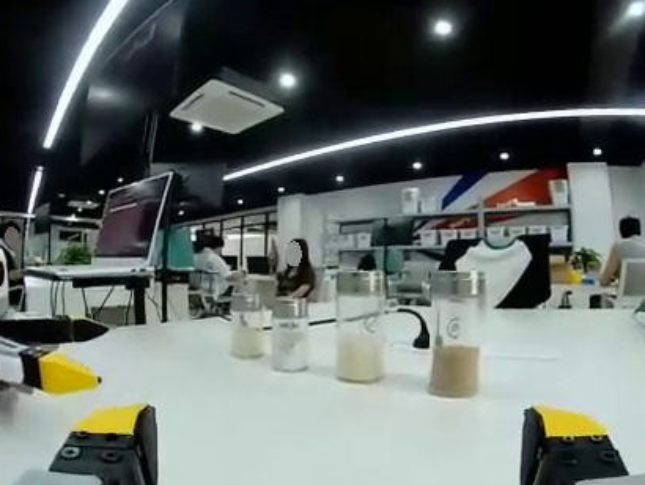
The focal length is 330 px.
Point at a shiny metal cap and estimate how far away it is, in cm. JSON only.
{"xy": [351, 282], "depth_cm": 34.3}
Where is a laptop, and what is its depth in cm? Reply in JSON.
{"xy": [128, 240], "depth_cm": 72.0}
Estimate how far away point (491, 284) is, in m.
1.057
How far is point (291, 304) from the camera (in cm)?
37.9
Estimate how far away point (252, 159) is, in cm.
513.7
